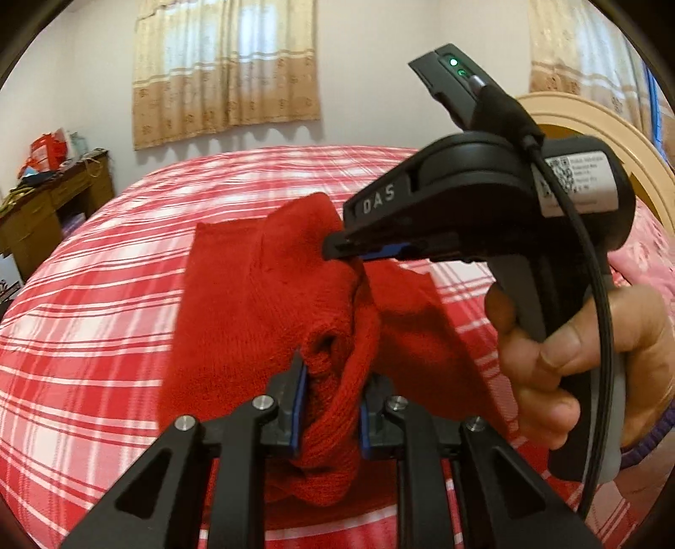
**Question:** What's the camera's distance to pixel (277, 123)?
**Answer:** 1.63 m

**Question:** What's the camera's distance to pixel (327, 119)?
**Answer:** 1.67 m

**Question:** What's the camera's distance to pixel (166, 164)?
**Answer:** 1.60 m

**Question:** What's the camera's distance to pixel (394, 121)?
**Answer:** 1.73 m

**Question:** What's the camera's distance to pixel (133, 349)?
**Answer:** 0.20 m

